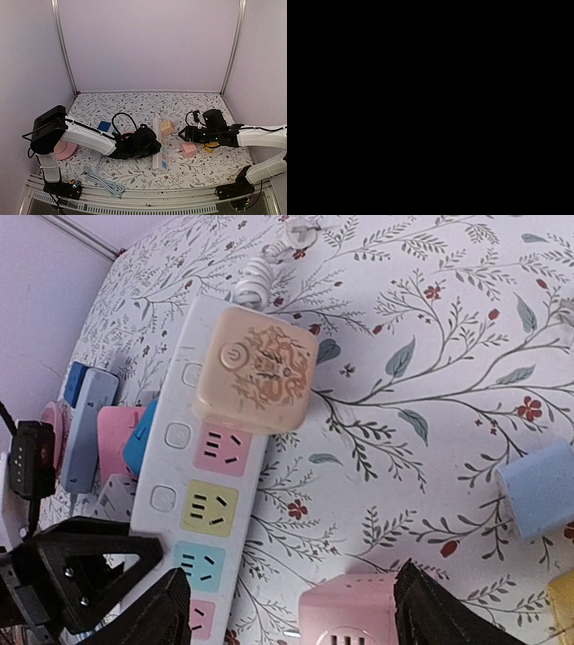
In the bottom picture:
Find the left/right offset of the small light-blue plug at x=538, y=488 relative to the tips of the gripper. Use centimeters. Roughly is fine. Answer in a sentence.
The lateral offset of the small light-blue plug at x=538, y=488 from the gripper fingertips is 12 centimeters to the right.

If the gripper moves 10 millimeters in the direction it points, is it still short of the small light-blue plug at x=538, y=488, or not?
yes

